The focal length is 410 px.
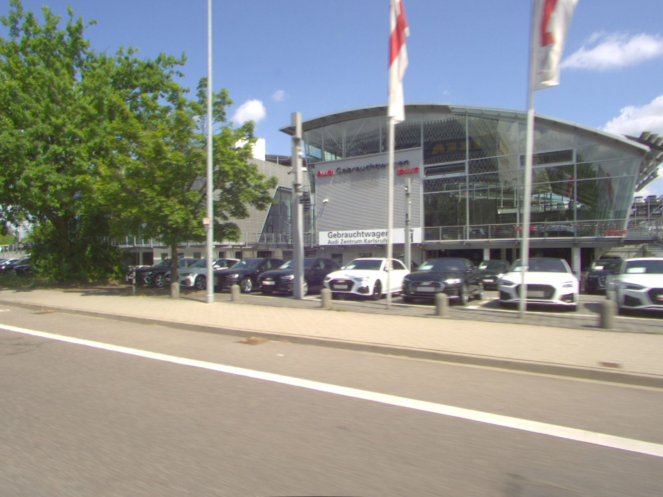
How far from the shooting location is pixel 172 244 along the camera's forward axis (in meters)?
13.3

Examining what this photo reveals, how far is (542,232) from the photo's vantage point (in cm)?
2690

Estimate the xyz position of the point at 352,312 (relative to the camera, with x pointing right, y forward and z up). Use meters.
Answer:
(0.49, 9.60, -1.45)

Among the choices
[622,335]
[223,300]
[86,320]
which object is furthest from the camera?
[223,300]

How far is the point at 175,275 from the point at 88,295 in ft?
9.95

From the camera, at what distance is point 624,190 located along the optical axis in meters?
27.5

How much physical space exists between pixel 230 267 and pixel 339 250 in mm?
15388

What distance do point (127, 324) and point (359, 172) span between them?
23865mm

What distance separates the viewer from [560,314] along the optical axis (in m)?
9.98

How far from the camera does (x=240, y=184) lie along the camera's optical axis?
1462 centimetres

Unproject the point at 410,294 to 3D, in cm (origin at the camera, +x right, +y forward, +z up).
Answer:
(225, 1181, -127)

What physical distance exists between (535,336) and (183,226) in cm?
1121

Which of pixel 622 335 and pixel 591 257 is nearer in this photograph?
pixel 622 335

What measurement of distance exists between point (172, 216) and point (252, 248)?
32.2 metres

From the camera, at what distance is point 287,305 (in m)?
11.0

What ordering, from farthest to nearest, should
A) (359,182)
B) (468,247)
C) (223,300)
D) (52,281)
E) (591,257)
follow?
1. (591,257)
2. (359,182)
3. (468,247)
4. (52,281)
5. (223,300)

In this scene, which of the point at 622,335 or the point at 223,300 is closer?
the point at 622,335

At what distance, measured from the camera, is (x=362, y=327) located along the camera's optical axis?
796 cm

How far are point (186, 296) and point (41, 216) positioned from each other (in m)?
11.6

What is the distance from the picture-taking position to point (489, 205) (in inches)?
2354

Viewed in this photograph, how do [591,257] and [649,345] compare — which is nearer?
[649,345]

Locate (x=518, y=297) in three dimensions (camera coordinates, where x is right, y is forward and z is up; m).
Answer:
(4.75, 10.57, -1.21)

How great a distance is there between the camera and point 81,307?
11289mm
